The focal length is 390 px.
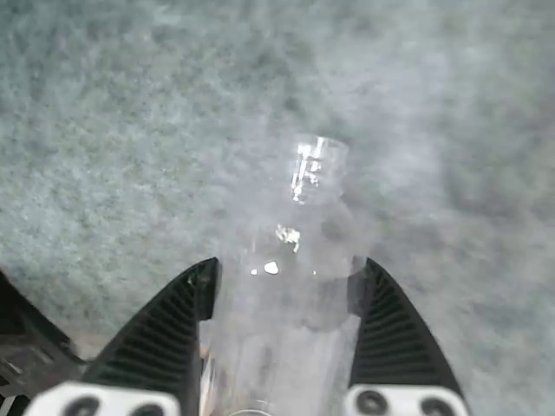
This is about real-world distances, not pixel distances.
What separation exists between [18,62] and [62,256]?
0.224ft

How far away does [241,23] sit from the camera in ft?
0.354

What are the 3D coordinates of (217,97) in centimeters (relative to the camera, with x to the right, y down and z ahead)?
(-2.0, -3.4, 11.8)

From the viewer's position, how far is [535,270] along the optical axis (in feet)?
0.488

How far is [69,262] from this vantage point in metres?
0.147

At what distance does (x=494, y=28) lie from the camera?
0.357 feet

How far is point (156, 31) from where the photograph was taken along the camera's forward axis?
0.109 m

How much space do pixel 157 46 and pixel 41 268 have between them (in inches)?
3.77

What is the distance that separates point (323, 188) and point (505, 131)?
59 mm

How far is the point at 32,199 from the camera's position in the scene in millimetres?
135

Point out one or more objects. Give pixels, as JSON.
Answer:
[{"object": "clear bottle", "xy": [295, 259]}]

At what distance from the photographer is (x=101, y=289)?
0.500 feet

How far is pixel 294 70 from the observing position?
114 mm

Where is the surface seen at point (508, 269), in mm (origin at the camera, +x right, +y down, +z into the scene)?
(85, 23, 149)

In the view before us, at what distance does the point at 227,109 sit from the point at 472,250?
0.101 meters
